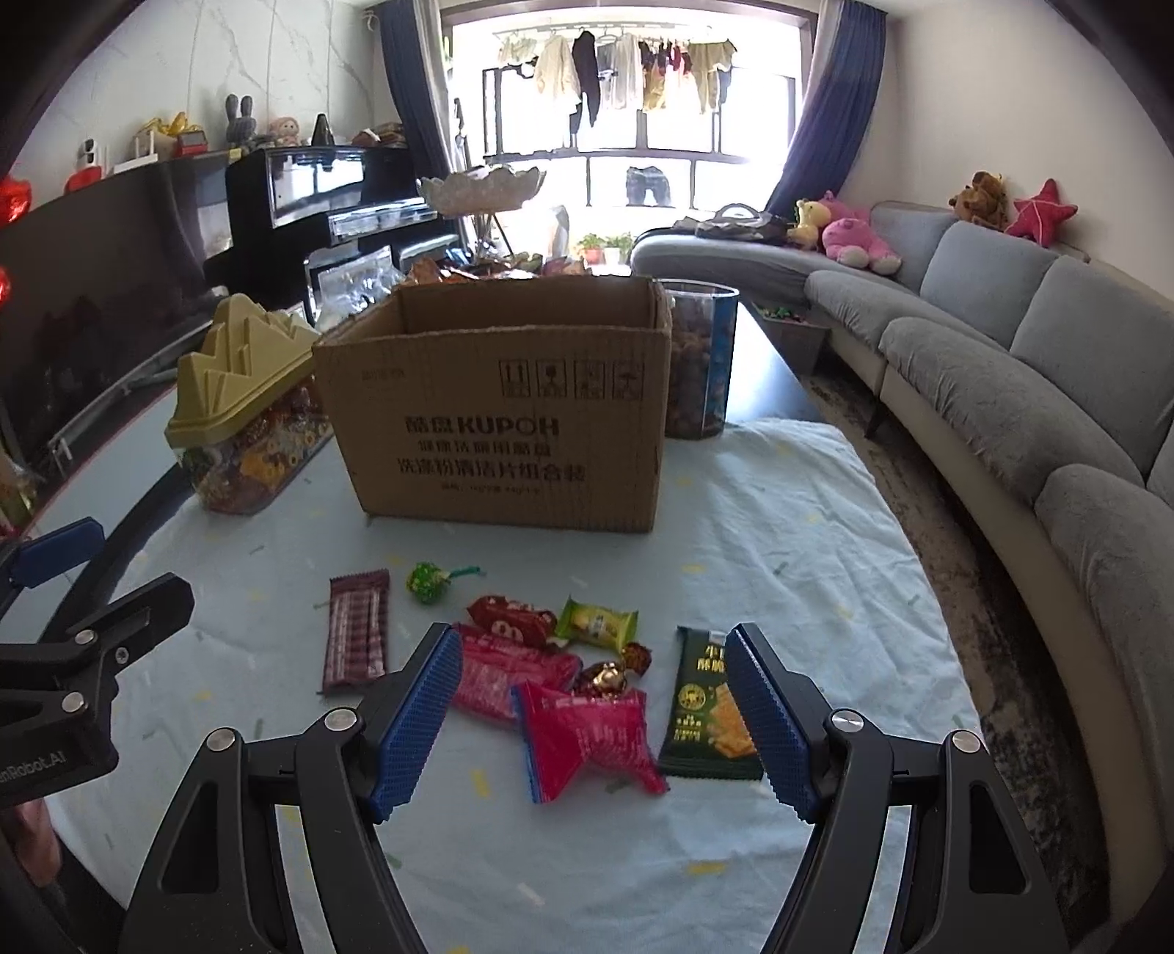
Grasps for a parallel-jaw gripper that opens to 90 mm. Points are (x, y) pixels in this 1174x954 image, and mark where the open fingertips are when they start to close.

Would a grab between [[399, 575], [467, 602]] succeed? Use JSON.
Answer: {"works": true}

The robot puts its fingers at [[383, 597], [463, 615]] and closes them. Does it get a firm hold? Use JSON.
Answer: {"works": false, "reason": "slips"}

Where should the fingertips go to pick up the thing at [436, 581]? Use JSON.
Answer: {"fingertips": [[395, 603], [464, 577]]}

